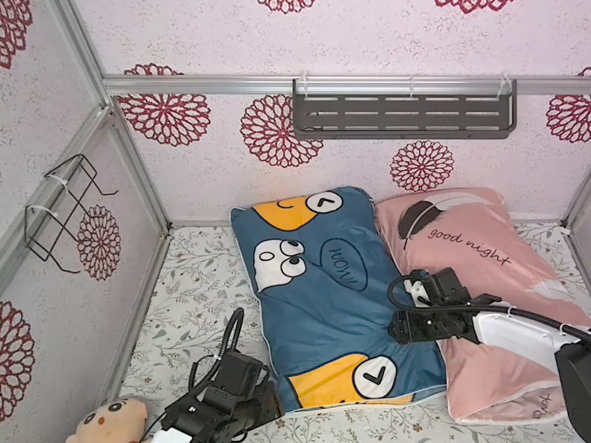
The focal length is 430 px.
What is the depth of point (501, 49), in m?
0.904
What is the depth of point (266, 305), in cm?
99.8
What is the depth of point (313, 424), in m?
0.877
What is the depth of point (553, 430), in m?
0.872
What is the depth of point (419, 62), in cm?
93.1
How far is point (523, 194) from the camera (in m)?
1.221
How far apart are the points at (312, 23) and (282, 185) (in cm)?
43.1
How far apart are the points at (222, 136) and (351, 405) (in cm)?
71.0
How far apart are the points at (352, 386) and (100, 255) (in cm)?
64.2
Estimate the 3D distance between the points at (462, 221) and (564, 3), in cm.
48.3
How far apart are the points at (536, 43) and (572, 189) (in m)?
0.458
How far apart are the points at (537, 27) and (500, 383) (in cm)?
71.8
